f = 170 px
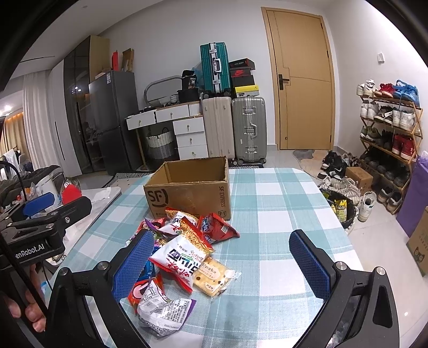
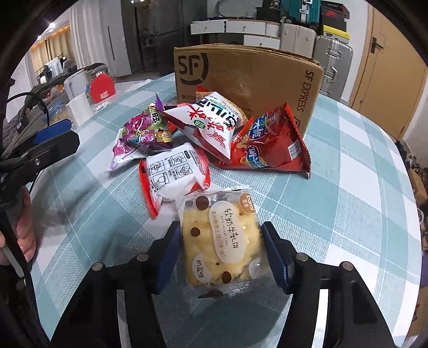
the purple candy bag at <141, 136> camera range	0.5 ft
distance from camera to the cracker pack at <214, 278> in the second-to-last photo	0.8 ft
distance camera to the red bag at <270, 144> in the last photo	0.5 ft
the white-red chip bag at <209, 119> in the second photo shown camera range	0.5 ft
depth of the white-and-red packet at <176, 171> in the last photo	0.5 ft
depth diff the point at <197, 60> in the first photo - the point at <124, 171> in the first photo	-1.3 ft
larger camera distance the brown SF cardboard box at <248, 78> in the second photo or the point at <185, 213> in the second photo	the brown SF cardboard box at <248, 78> in the second photo
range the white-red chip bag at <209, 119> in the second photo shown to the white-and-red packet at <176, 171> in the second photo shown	0.2 ft
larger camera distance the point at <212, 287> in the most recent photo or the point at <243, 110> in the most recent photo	the point at <243, 110> in the most recent photo
